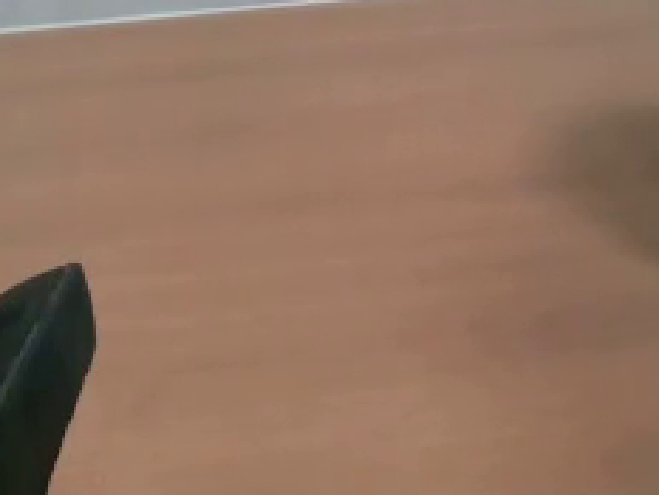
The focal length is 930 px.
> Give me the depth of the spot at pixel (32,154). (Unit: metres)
0.675 m.
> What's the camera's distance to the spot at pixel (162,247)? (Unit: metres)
0.565 m.
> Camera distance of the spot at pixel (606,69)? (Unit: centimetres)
74.6 cm.
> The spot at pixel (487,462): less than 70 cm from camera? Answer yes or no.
Yes.
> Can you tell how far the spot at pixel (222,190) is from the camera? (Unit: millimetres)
616 mm.
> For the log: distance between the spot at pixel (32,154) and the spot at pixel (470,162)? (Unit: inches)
12.3 in.
